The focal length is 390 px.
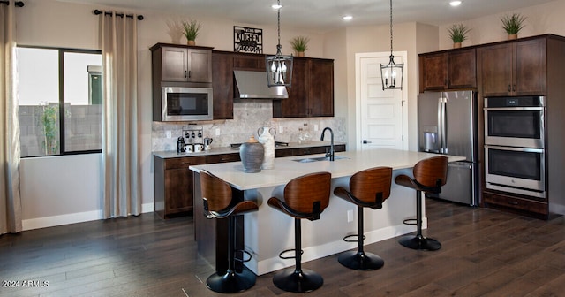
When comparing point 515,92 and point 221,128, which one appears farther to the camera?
point 221,128

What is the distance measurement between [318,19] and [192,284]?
4.48m

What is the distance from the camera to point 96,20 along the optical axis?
5121mm

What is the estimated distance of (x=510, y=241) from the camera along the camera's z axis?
4.07 meters

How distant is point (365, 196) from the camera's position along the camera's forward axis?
3.30m

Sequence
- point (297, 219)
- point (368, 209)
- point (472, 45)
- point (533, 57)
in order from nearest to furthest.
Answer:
point (297, 219) < point (368, 209) < point (533, 57) < point (472, 45)

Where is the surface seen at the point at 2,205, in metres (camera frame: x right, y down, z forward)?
(-3.23, 0.66, 4.52)

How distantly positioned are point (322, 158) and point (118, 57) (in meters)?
3.02

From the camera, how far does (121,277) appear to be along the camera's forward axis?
331 centimetres

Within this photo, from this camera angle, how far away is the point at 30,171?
4812 millimetres

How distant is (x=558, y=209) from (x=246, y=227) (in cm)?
413

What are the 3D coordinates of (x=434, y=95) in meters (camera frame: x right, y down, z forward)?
(2.32, -0.81, 5.97)

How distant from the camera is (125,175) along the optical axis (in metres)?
5.25

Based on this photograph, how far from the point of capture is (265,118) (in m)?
6.50

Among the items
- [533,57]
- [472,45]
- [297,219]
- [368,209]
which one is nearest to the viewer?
[297,219]

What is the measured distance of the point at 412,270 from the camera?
3.39 m

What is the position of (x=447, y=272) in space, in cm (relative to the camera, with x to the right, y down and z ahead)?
(140, 105, 332)

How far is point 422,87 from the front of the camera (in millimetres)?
6430

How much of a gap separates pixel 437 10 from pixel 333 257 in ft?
13.1

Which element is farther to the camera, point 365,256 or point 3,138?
point 3,138

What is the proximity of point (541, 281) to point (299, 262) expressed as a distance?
6.34ft

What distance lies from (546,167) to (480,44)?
194cm
